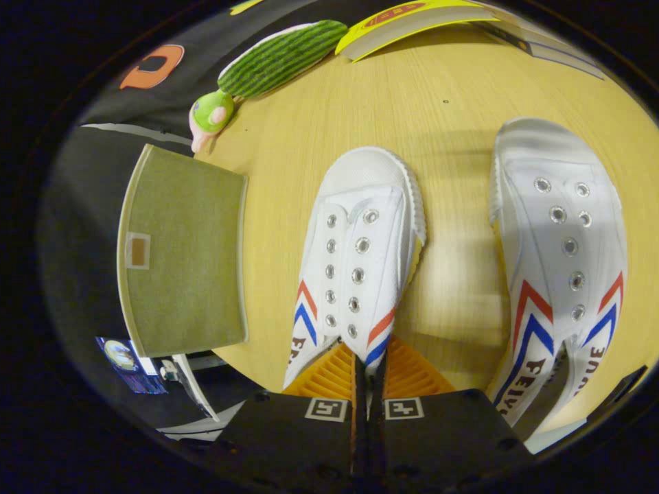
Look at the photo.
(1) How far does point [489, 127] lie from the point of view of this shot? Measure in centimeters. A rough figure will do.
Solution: Around 12 cm
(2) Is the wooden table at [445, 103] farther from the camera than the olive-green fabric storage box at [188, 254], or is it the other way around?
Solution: The olive-green fabric storage box
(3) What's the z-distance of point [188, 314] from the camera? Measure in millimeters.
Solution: Around 214 mm
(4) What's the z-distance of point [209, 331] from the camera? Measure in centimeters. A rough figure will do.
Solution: Around 23 cm
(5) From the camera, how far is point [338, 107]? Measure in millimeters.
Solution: Around 226 mm
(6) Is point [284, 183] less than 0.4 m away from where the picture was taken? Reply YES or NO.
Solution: YES
